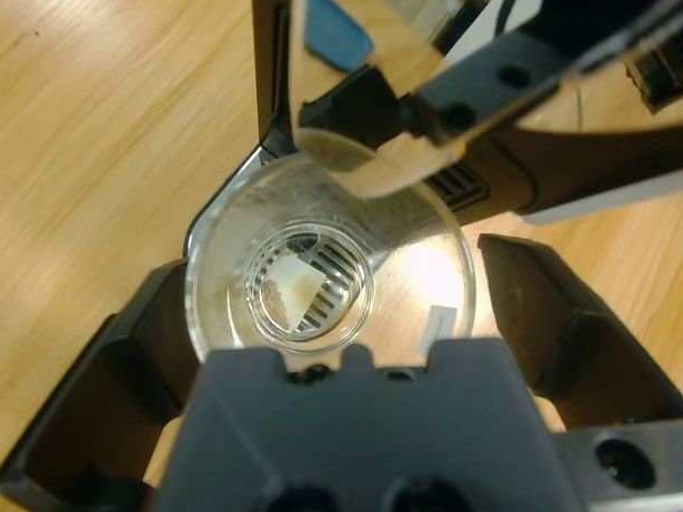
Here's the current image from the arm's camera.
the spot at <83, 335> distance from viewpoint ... 15.7 centimeters
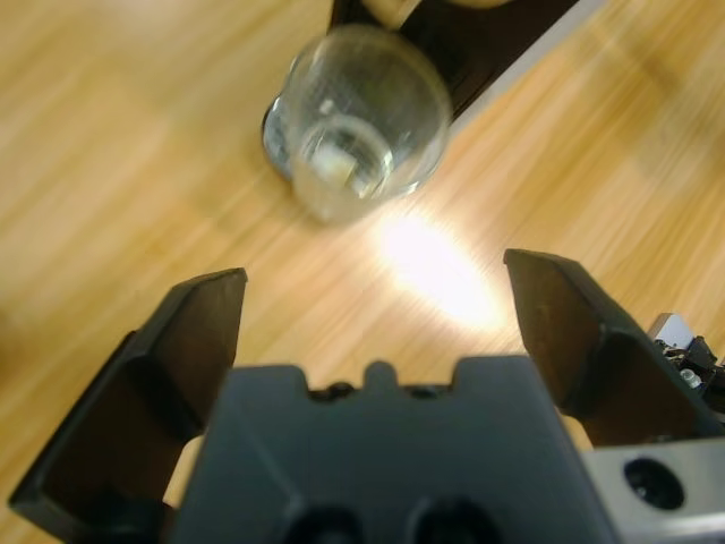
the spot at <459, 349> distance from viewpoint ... 27.2 centimeters
